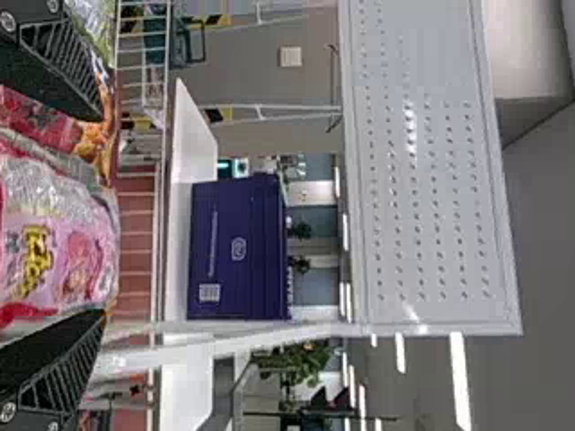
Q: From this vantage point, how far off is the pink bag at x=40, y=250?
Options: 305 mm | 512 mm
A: 305 mm
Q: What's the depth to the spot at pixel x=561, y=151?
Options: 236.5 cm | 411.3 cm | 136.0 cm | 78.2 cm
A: 236.5 cm
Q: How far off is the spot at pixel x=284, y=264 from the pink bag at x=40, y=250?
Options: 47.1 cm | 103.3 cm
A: 103.3 cm
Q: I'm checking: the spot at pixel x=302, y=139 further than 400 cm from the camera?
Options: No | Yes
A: No
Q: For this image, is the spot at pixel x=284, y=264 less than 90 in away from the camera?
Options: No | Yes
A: Yes
